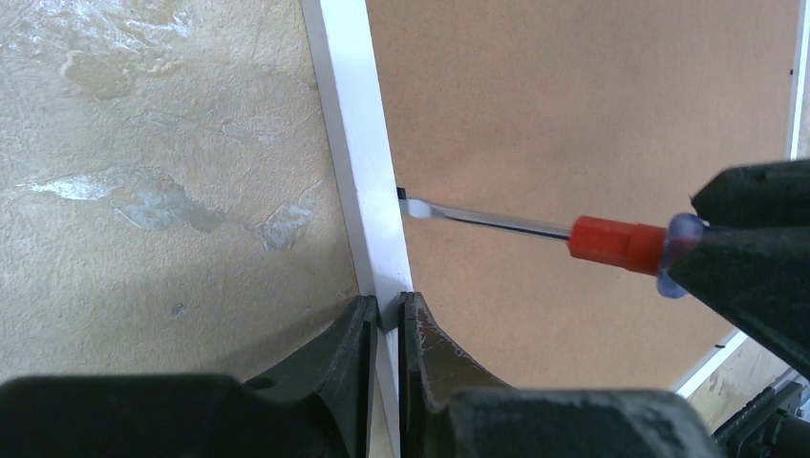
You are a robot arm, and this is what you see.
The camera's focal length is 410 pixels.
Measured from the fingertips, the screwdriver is 8.3 centimetres away.
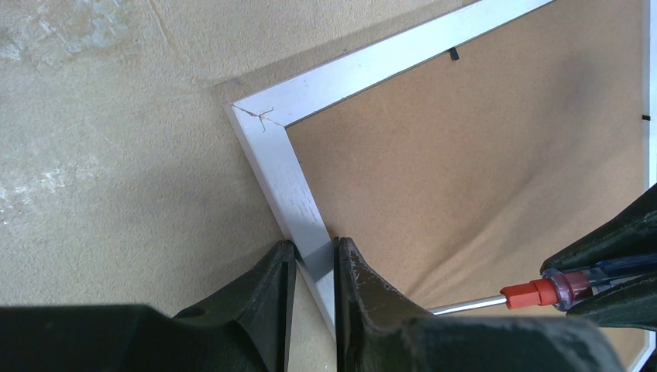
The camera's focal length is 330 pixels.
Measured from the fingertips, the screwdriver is 11.9 centimetres away.
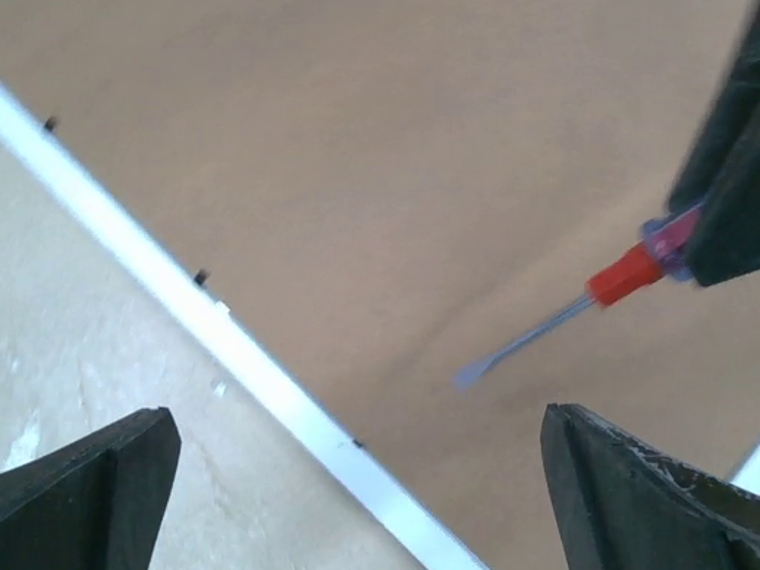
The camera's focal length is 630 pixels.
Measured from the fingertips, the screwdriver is 9.4 centimetres away.
